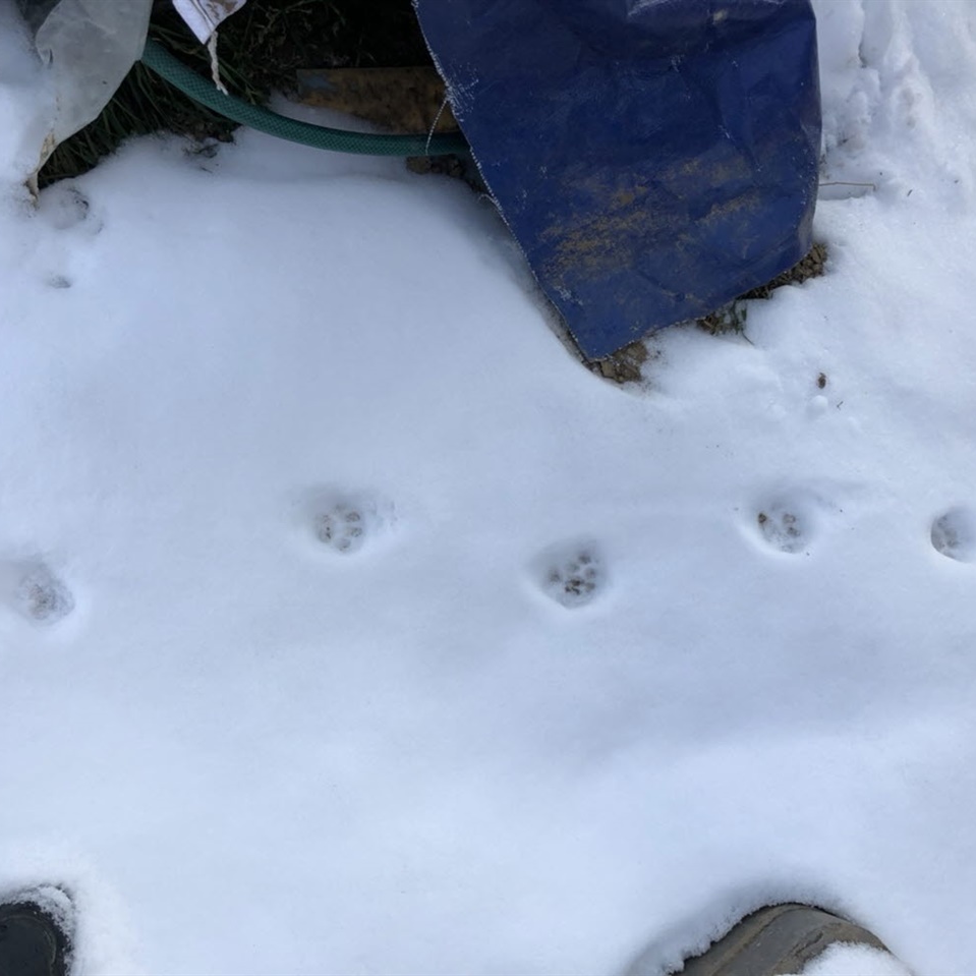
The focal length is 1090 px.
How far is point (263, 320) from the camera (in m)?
0.663
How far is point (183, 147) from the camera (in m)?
0.689
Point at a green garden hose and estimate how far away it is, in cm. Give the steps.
Location: (294, 126)
Opposite edges: (142, 61), (466, 150)
Span in pixels = sqrt((466 - 142)^2 + (150 - 61)^2) = 336 px
True span ≈ 20.1 cm
Distance from the camera = focal length * true span / span in pixels = 1090 * 20.1 / 336 = 65.2 cm
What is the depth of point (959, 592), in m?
0.696
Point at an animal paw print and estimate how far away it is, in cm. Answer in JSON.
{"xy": [26, 589], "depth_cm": 64.6}
